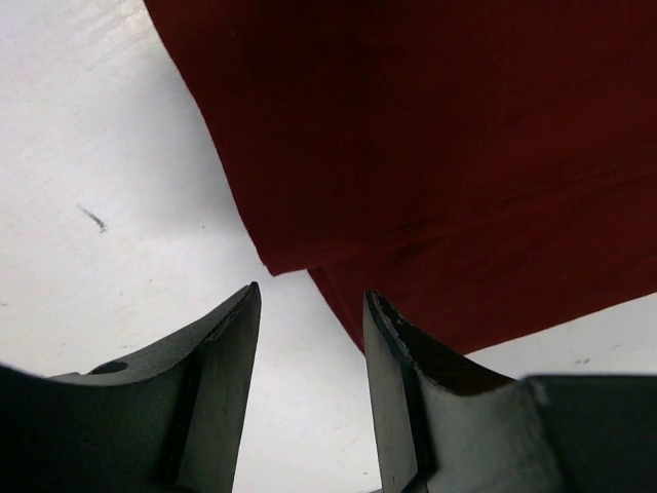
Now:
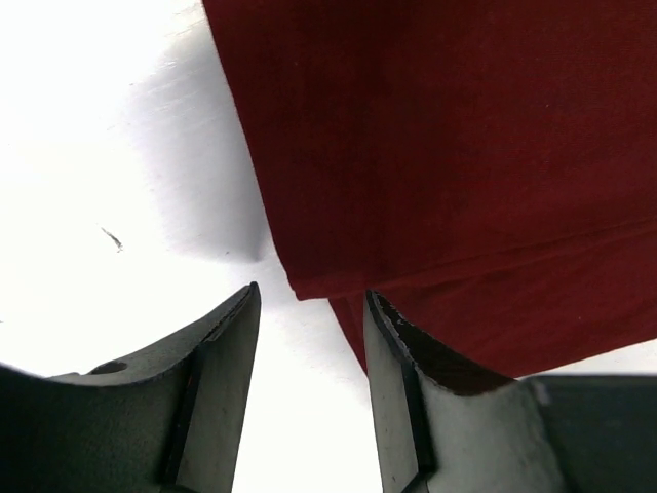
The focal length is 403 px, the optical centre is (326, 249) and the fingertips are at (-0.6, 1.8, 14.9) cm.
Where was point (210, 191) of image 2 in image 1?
[181, 166]
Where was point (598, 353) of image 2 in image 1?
[587, 313]
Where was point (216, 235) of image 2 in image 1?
[191, 210]
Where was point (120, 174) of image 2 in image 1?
[93, 156]
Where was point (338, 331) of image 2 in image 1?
[321, 301]
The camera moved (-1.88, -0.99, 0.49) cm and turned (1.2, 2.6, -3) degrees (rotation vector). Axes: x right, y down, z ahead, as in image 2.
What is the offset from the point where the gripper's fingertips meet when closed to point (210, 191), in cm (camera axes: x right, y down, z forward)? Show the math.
In image 1: (181, 166)
Lens distortion: small
With the camera's turn undone = (181, 166) rotated by (-1.2, -2.6, 3) degrees = (165, 165)
Shift in x = 165 - 210 = -45 px
Pixels from centre = 165 - 326 = -161 px
Depth = (focal length × move right - pixels from centre × move ahead) / shift = (403 × (-1.88) - (-161) × 0.49) / (-45) = (-757.64 - (-78.89)) / (-45) = -678.75 / (-45) = 15.1 cm
Right of the camera = (x - centre x) × depth / focal length = (210 - 326) × 15.1 / 403 = -4.3 cm
Down from the camera = (y - centre y) × depth / focal length = (191 - 249) × 15.1 / 403 = -2.2 cm
From the fingertips = (right, down, depth) - fingertips = (-4.3, -2.2, 15.1) - (-0.6, 1.8, 14.9) = (-3.7, -4.0, 0.2) cm
Between the fingers? no
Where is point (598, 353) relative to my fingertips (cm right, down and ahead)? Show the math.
In image 1: (587, 313)
Lens distortion: small
With the camera's turn undone = (587, 313) rotated by (-1.2, -2.6, 3) degrees = (559, 333)
Shift in x = 559 - 598 = -39 px
Pixels from centre = 559 - 326 = 233 px
Depth = (focal length × move right - pixels from centre × move ahead) / shift = (403 × (-1.88) - 233 × 0.49) / (-39) = (-757.64 - 114.17) / (-39) = -871.81 / (-39) = 22.4 cm
Right of the camera ≈ 15.3 cm
Down from the camera ≈ 5.9 cm
From the fingertips = (right, down, depth) - fingertips = (15.3, 5.9, 22.4) - (-0.6, 1.8, 14.9) = (15.9, 4.1, 7.5) cm
Between the fingers? no
